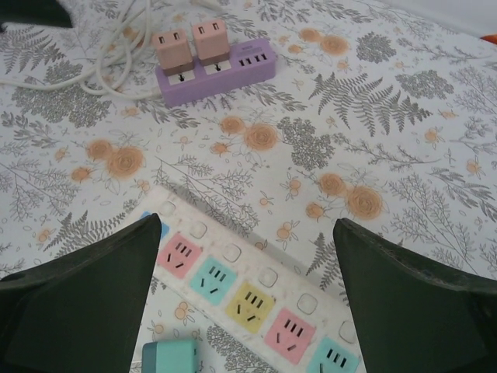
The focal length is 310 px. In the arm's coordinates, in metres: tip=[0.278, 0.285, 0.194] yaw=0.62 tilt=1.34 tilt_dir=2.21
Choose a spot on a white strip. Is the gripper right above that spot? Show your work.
White strip: pixel (256, 287)
Spot straight below the gripper: (257, 280)
Error right in the image ~ -0.002 m
Error up in the image ~ -0.006 m
Image right, in the arm's axes = (cos(yaw), sin(yaw)) = (cos(0.62), sin(0.62)) = (0.814, 0.581)
Image up, in the arm's axes = (-sin(yaw), cos(yaw)) = (-0.581, 0.814)
Move = error right * image right + error up * image up = -0.002 * (0.814, 0.581) + (-0.006) * (-0.581, 0.814) = (0.002, -0.006) m
Target = tip + move = (0.278, 0.285) + (0.002, -0.006) = (0.280, 0.279) m
Length of the move = sqrt(0.002**2 + (-0.006)**2) = 0.006 m
Lined up (within 0.02 m)? 0.006 < 0.02, so yes
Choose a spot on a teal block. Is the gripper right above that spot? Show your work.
Teal block: pixel (171, 356)
Spot straight below the gripper: (257, 280)
Error right in the image ~ -0.076 m
Error up in the image ~ -0.064 m
Image right, in the arm's axes = (cos(yaw), sin(yaw)) = (cos(0.62), sin(0.62)) = (0.814, 0.581)
Image up, in the arm's axes = (-sin(yaw), cos(yaw)) = (-0.581, 0.814)
Move = error right * image right + error up * image up = -0.076 * (0.814, 0.581) + (-0.064) * (-0.581, 0.814) = (-0.025, -0.096) m
Target = tip + move = (0.278, 0.285) + (-0.025, -0.096) = (0.253, 0.189) m
Length of the move = sqrt((-0.025)**2 + (-0.096)**2) = 0.099 m
Lined up (within 0.02 m)? 0.099 >= 0.02, so no
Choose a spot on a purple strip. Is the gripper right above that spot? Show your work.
Purple strip: pixel (233, 71)
Spot straight below the gripper: (257, 280)
Error right in the image ~ -0.031 m
Error up in the image ~ 0.263 m
Image right, in the arm's axes = (cos(yaw), sin(yaw)) = (cos(0.62), sin(0.62)) = (0.814, 0.581)
Image up, in the arm's axes = (-sin(yaw), cos(yaw)) = (-0.581, 0.814)
Move = error right * image right + error up * image up = -0.031 * (0.814, 0.581) + 0.263 * (-0.581, 0.814) = (-0.178, 0.196) m
Target = tip + move = (0.278, 0.285) + (-0.178, 0.196) = (0.100, 0.481) m
Length of the move = sqrt((-0.178)**2 + 0.196**2) = 0.265 m
Lined up (within 0.02 m)? 0.265 >= 0.02, so no
